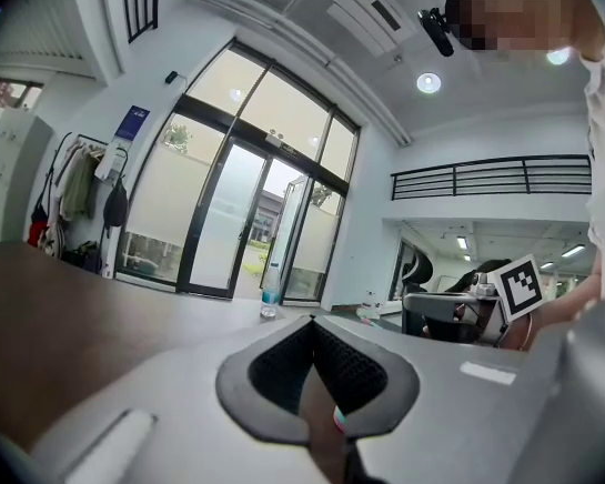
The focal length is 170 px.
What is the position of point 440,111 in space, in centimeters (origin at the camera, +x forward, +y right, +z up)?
(263.2, 329.2, 314.9)

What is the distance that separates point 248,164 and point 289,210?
1.12 meters

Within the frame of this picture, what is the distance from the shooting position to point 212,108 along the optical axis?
1888 millimetres

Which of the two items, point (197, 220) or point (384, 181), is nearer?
point (197, 220)

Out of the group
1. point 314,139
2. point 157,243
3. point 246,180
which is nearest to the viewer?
point 157,243

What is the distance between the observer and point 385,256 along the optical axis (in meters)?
4.03

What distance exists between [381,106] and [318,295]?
14.608 feet

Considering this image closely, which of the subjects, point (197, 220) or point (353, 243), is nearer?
point (197, 220)

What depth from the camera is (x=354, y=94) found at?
2.81 m

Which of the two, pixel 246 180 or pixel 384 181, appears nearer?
pixel 246 180

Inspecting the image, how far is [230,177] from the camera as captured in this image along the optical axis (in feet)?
7.44

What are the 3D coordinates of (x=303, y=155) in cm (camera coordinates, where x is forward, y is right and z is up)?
(275.3, 0.8, 152.1)

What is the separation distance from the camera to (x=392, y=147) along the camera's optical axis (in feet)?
12.62

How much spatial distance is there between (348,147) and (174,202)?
3.57 m

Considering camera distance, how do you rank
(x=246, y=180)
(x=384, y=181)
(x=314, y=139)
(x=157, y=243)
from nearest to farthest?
(x=157, y=243) → (x=246, y=180) → (x=314, y=139) → (x=384, y=181)

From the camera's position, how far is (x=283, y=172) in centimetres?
285.7

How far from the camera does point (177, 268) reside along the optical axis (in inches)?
79.87

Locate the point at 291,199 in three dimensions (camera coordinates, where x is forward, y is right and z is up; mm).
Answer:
(3178, -219, 827)

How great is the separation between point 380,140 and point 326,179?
2.05 m

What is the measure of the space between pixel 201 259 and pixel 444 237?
555.0 cm

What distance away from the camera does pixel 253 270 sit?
296.1 centimetres

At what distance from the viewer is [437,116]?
275.2 centimetres

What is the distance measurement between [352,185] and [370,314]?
281.3 cm
